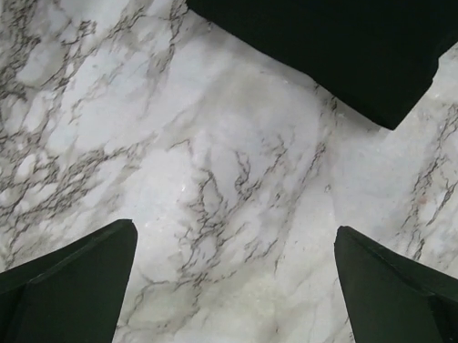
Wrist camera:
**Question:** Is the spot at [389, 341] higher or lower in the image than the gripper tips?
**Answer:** lower

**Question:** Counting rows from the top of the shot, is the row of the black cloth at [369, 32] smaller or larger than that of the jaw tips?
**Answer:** smaller

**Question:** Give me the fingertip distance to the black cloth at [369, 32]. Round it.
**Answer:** 17 cm

